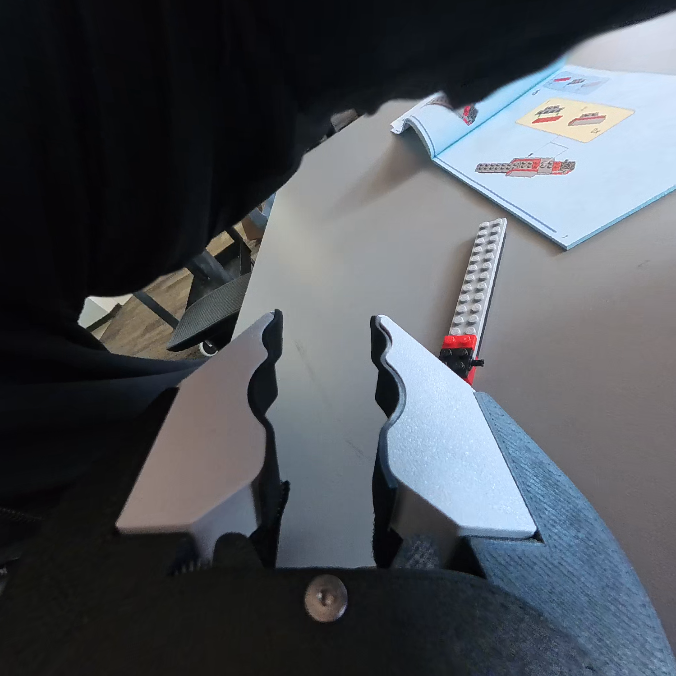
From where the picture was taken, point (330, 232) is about 37.9 centimetres away.
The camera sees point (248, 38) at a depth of 11.0 centimetres.
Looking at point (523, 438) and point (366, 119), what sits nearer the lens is point (523, 438).
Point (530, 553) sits 6.1 centimetres from the camera.
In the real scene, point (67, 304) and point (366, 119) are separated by 54.0 centimetres, point to point.
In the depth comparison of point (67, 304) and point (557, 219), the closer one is point (67, 304).
